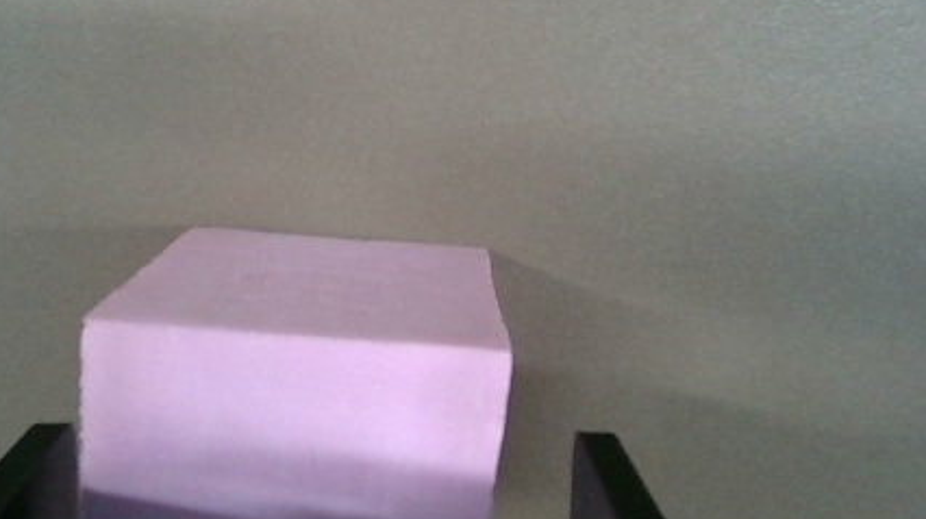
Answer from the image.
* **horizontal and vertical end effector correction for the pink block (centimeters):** 0.1 left / 3.4 up
